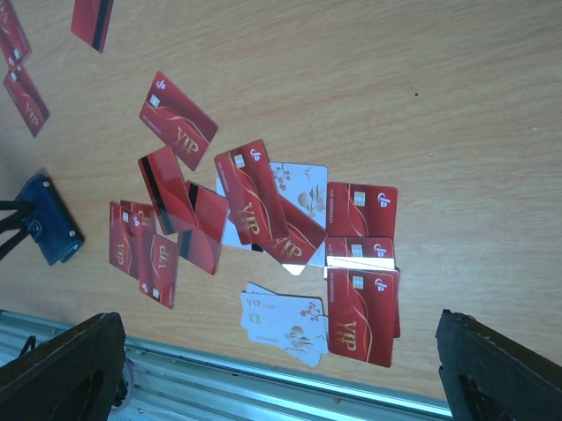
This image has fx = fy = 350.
I want to know how far the spot at pixel [140, 104] is from the camera. Answer: 13.4 inches
Of the spot at pixel [144, 134] and the spot at pixel [260, 181], which has the smaller depth? Answer: the spot at pixel [260, 181]
What's the length of the vector from the spot at pixel [351, 295] to the spot at pixel [260, 181]? Answer: 4.8 inches
In this photo, does the spot at pixel [519, 28] lie less than 6 inches from the point the shot was taken from? Answer: no
Distance between the spot at pixel [140, 104] and the spot at pixel [186, 40] please Answer: 3.3 inches
How much distance separates the camera from the spot at pixel [186, 40]? Answer: 11.7 inches
